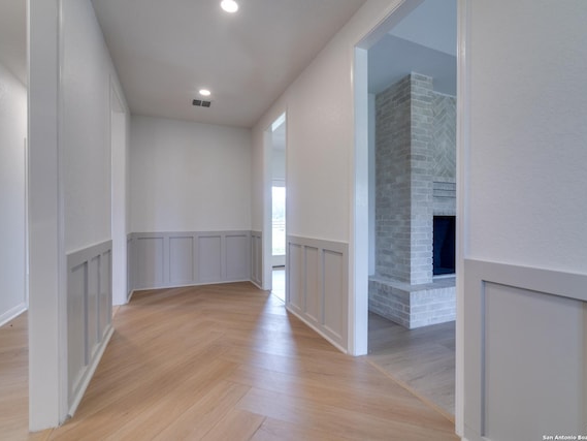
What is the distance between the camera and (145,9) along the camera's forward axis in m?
2.15

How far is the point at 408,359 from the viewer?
2.20 meters

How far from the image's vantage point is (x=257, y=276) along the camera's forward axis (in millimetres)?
4734

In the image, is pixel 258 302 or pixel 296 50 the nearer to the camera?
pixel 296 50

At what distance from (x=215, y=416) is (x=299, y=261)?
5.74 ft

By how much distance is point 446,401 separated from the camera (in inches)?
66.0

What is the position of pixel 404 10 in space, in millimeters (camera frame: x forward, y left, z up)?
(1773, -699, 1309)

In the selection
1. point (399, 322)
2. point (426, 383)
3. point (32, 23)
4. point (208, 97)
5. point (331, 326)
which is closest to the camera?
point (32, 23)

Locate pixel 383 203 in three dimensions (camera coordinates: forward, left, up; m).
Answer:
(3.62, -1.15, 0.21)

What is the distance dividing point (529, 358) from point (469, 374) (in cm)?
30

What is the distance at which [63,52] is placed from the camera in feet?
5.08

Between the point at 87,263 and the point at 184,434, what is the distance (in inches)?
48.6

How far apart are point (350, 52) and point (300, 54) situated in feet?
2.21

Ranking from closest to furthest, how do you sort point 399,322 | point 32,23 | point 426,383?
point 32,23 < point 426,383 < point 399,322

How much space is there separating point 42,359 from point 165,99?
3.29m

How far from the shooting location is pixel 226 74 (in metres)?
3.14

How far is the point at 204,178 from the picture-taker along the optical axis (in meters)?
4.80

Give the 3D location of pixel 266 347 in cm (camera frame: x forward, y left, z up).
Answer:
(244, 22, -108)

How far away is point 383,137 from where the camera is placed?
3.64 meters

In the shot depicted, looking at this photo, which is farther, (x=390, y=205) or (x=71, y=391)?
(x=390, y=205)

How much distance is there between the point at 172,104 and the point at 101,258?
252cm

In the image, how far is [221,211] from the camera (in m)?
4.94

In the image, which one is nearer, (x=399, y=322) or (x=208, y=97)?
(x=399, y=322)
